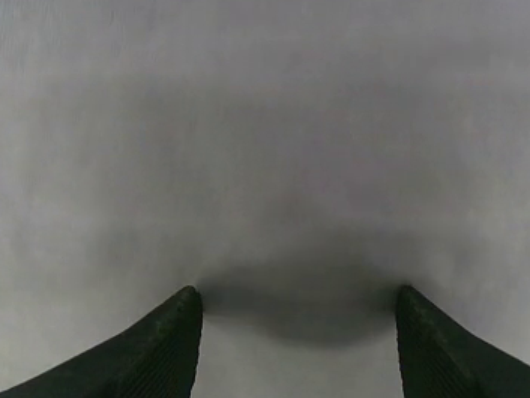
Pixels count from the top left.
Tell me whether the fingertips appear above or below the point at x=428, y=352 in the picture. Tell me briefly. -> In the picture, the fingertips are above the point at x=428, y=352.
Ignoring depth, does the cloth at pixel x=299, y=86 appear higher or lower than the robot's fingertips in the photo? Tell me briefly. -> The cloth at pixel x=299, y=86 is higher in the photo.
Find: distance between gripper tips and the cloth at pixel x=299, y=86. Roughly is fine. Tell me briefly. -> Measured at the fingertips, my distance to the cloth at pixel x=299, y=86 is 2 inches.
